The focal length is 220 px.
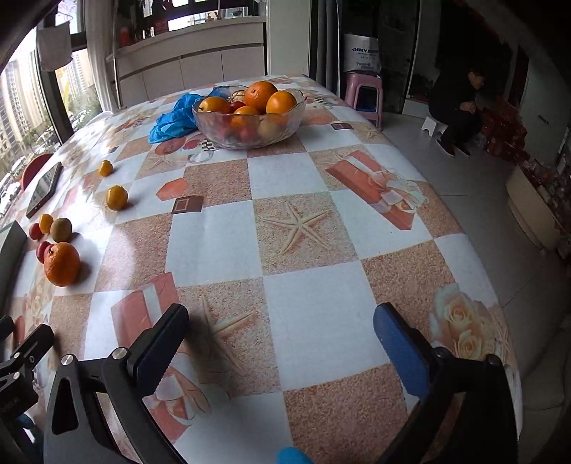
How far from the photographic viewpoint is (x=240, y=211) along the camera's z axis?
0.17 m

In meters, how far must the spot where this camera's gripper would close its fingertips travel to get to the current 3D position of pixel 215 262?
0.05

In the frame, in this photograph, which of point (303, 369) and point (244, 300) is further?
point (244, 300)

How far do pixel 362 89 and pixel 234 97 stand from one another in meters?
1.54

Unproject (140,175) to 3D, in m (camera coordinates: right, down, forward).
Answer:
(-0.160, -0.076, 0.203)

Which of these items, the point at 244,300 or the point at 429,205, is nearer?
the point at 244,300

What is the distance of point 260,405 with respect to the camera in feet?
0.29

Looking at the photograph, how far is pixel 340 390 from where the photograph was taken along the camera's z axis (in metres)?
0.09

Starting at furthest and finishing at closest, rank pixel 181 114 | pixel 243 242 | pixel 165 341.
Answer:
pixel 181 114 → pixel 243 242 → pixel 165 341

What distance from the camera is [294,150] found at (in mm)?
222

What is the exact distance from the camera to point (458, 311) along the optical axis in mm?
108

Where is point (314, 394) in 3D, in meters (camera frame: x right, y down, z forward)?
(0.016, 0.076, 0.091)

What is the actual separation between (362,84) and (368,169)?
1555 millimetres

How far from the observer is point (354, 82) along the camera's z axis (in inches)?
47.03

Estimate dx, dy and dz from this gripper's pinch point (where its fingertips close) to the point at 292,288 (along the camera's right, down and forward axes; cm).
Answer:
(0.5, -1.0, -0.2)

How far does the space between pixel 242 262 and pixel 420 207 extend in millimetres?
154

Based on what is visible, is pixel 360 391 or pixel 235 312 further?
pixel 235 312

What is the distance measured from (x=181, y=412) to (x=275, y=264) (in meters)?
0.11

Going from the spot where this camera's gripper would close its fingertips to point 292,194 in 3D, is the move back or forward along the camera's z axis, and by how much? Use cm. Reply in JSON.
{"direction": "forward", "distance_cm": 4.6}

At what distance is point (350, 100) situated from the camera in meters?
1.32

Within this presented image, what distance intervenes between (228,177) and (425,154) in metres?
1.72

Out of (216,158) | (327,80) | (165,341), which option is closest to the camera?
(165,341)

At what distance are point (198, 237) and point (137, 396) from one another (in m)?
0.12

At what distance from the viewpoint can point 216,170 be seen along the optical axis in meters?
0.20

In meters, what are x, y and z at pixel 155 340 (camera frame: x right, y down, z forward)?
(-0.054, 0.041, 0.076)

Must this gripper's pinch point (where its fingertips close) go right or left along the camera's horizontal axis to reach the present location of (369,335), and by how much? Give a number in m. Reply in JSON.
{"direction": "right", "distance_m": 0.048}

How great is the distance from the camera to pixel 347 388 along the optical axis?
0.09 m
